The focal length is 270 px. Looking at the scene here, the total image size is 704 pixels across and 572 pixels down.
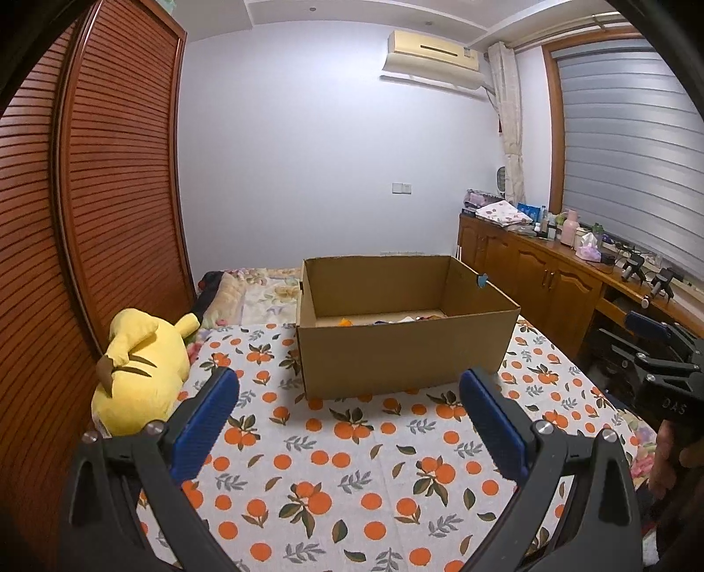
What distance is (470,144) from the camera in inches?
78.54

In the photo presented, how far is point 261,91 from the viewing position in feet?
5.22

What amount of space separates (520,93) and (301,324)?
257.1 cm

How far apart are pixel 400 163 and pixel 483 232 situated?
0.87 metres

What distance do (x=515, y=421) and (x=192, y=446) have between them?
105 mm

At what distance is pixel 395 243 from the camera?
91.14 inches

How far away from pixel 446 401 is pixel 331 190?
77.51 inches

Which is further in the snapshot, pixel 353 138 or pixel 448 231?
pixel 448 231

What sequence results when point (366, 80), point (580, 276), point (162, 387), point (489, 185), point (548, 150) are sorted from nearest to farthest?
point (162, 387) < point (580, 276) < point (548, 150) < point (366, 80) < point (489, 185)

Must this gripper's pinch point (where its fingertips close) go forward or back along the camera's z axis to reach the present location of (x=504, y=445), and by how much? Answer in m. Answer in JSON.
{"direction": "back", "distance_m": 0.064}

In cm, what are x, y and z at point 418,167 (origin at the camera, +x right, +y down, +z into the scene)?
(57.2, -103.7, 204.6)

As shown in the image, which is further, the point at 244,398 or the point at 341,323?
the point at 341,323

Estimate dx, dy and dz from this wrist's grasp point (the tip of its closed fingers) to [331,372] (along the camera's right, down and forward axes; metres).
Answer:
(-0.022, 0.063, 0.189)

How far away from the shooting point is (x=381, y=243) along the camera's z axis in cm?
229.6

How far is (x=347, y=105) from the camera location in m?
1.75

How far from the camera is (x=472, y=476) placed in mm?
225

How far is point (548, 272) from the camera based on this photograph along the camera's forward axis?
129.0 centimetres

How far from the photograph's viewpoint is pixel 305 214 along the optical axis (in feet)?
6.84

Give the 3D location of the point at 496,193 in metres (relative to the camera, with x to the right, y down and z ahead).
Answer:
(1.418, -0.949, 2.208)

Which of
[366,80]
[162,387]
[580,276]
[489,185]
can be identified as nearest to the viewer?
[162,387]

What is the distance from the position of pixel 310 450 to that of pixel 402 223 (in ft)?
7.13

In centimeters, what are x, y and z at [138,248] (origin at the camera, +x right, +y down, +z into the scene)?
(-75.5, -15.5, 74.0)

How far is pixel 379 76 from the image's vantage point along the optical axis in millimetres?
1667

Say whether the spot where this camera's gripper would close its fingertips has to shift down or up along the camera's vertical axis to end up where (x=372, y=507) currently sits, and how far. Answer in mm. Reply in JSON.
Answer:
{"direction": "down", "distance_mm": 178}

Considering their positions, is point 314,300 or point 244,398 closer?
point 244,398

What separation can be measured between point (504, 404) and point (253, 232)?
2230 millimetres

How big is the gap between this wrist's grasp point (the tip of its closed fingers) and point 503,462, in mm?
85
